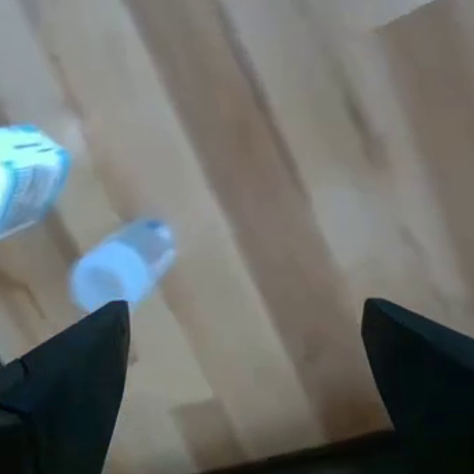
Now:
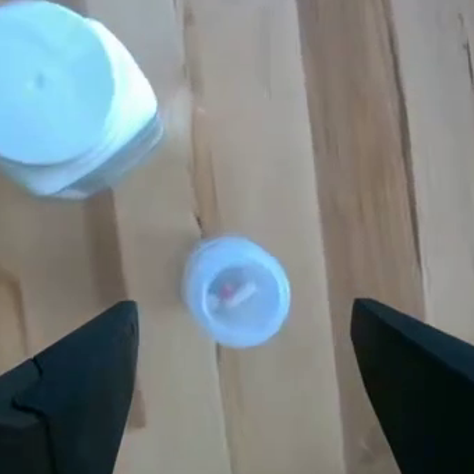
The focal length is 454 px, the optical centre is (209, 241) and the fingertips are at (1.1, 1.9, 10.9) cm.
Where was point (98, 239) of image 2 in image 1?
[60, 244]
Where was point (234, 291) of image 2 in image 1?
[157, 257]
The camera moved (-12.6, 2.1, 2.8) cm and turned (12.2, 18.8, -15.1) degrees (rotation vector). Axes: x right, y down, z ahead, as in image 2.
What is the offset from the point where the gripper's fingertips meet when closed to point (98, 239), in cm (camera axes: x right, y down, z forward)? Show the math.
Match in image 1: (60, 244)
Lens distortion: small
Corrected for the turn = (60, 244) rotated by (-12.2, -18.8, 15.1) degrees = (-144, 282)
Disparity in x = -144 − 98 = -242 px
Pixels from centre = -144 − 209 = -353 px
Depth = (focal length × move right − pixels from centre × move ahead) / disparity = (454 × (-12.6) − (-353) × 2.8) / (-242) = (-5720.4 − (-988.4)) / (-242) = -4732 / (-242) = 19.6 cm
Right of the camera = (x − centre x) × depth / focal length = (98 − 209) × 19.6 / 454 = -4.8 cm
Down from the camera = (y − centre y) × depth / focal length = (239 − 241) × 19.6 / 454 = -0.1 cm
Offset = (right, down, depth) − fingertips = (-4.8, -0.1, 19.6) − (1.1, 1.9, 10.9) = (-5.9, -2.0, 8.7) cm
Is that point where the fingertips would close? no
